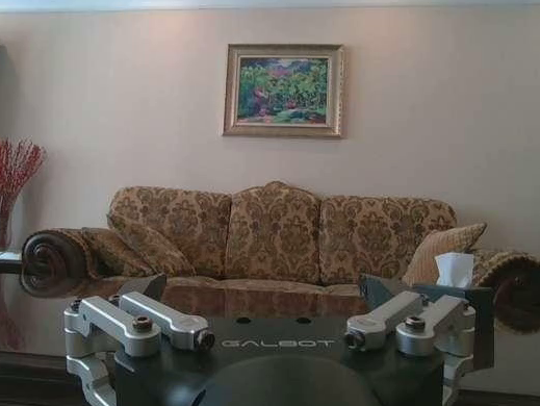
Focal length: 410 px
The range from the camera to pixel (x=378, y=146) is 265 centimeters.
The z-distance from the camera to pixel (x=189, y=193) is 242 centimeters.
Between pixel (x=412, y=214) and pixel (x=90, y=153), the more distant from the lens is pixel (x=90, y=153).
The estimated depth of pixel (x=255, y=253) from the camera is 228 centimeters.
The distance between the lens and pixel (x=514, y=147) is 261 centimeters.
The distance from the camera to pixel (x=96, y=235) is 187 centimeters.
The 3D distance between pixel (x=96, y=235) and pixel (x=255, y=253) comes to 85 centimeters.
